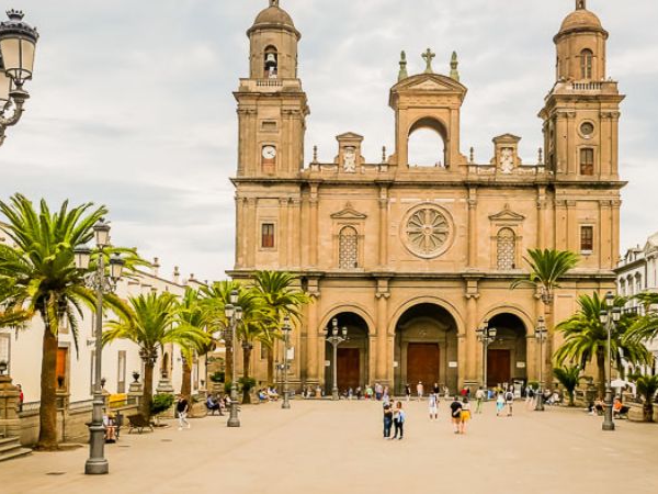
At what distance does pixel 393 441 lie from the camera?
33.1m

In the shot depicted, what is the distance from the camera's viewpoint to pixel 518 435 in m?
36.3

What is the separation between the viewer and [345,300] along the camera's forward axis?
70.7 m

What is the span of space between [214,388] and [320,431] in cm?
2940

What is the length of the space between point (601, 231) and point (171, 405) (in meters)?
37.8

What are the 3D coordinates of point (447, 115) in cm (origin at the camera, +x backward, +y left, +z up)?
(-7096, -835, 920)

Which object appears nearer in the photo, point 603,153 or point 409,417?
point 409,417

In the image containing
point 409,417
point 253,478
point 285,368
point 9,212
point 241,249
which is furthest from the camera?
point 241,249

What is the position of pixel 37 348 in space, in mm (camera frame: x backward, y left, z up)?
(-43799, 12694, -4423)

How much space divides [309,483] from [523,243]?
51198 mm

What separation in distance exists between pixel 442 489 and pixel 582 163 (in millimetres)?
53383

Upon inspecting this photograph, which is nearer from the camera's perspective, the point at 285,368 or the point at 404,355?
the point at 285,368

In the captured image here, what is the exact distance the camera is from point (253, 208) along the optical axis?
228ft

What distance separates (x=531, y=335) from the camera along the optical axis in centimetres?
6961

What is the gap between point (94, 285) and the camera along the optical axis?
2542cm

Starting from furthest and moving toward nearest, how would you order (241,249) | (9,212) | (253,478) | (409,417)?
(241,249), (409,417), (9,212), (253,478)

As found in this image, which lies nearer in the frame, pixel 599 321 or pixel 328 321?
pixel 599 321

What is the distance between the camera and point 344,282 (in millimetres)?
70715

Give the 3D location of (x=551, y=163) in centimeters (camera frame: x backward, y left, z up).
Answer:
(-7365, -1614, 610)

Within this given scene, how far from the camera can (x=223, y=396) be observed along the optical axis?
56099 millimetres

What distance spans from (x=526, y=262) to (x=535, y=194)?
4809 mm

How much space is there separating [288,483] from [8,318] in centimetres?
910

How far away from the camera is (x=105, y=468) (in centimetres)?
2354
